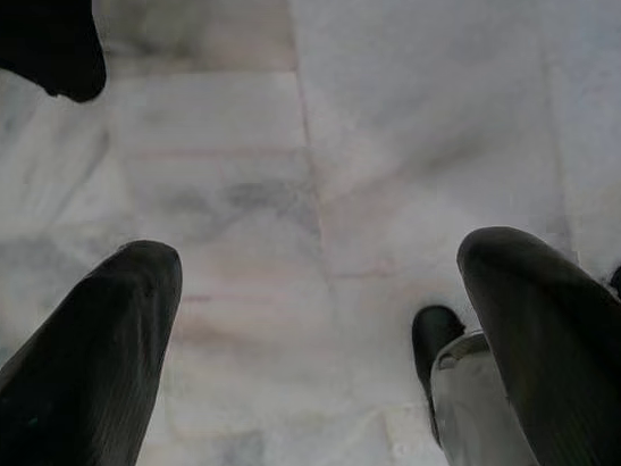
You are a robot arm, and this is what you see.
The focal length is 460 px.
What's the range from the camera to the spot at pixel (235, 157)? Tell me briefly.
0.669 metres or so.
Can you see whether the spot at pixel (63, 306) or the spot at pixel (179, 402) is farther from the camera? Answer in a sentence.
The spot at pixel (179, 402) is more distant.
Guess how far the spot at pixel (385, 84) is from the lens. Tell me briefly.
Estimated at 0.639 metres.
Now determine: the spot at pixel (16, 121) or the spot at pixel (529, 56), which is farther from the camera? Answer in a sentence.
That would be the spot at pixel (16, 121).
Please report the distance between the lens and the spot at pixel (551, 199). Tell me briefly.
Approximately 0.612 metres.
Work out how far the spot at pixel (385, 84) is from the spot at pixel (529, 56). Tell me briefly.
Approximately 0.189 metres.
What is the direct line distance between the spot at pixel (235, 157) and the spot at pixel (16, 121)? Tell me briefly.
0.390 metres
